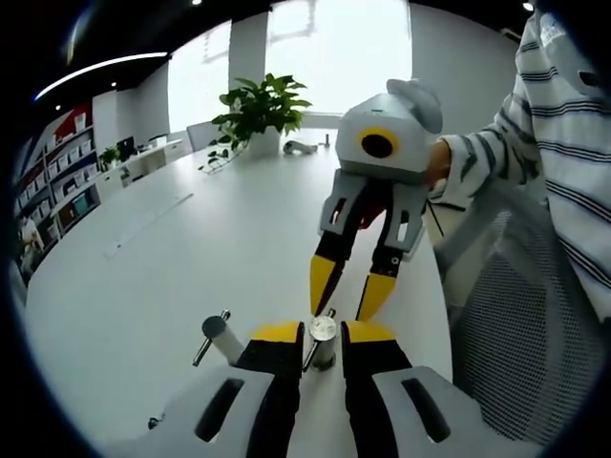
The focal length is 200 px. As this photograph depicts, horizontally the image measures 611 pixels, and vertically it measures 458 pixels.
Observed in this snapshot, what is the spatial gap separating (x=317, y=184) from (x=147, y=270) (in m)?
0.423

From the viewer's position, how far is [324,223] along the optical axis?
173 mm

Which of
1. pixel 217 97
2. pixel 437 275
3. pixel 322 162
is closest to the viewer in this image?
pixel 437 275

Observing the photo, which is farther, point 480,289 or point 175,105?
point 175,105

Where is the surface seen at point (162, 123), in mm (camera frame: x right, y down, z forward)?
(-3196, -2259, 2726)

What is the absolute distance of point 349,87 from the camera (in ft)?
6.064

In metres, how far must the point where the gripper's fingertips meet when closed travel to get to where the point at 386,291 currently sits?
0.054

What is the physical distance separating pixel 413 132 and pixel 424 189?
0.186ft

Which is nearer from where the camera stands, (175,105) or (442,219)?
(442,219)

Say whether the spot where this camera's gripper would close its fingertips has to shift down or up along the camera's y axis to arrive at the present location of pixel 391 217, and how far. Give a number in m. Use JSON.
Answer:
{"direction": "up", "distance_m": 0.072}

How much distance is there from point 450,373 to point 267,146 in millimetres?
875

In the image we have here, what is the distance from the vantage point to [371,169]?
0.157 meters

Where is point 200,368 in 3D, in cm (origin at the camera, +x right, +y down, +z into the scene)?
(-11.3, 12.9, 13.7)

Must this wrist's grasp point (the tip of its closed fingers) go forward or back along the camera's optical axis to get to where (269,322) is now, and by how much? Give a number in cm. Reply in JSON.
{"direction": "forward", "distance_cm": 7.6}

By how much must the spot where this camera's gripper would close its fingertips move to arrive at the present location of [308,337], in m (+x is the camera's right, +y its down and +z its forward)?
(-0.014, 0.043, 0.065)

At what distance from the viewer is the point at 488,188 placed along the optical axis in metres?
0.208

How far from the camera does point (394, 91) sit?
12.2 cm

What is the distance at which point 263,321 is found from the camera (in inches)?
7.59

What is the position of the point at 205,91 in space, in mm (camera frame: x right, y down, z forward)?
(-1826, -2302, 2259)

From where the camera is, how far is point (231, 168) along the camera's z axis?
0.652 metres

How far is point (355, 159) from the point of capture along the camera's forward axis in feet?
0.498

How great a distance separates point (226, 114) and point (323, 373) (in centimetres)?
83.4

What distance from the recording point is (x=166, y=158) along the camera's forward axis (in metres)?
2.169

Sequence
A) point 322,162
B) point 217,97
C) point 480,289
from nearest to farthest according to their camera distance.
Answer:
1. point 480,289
2. point 322,162
3. point 217,97

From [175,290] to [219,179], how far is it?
0.430m

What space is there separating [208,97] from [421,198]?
11.718ft

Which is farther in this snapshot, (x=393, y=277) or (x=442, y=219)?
(x=442, y=219)
